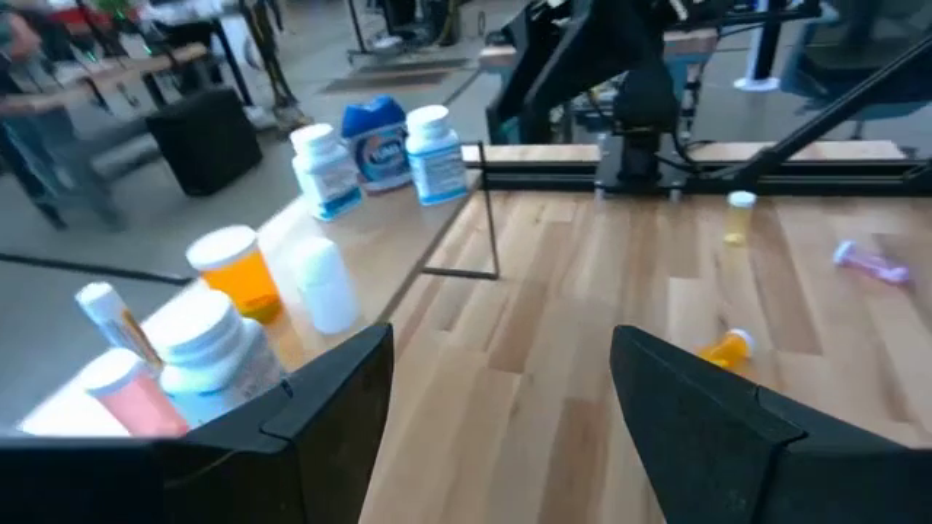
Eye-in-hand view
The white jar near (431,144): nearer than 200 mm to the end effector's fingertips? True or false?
False.
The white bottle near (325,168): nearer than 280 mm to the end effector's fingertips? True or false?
False.
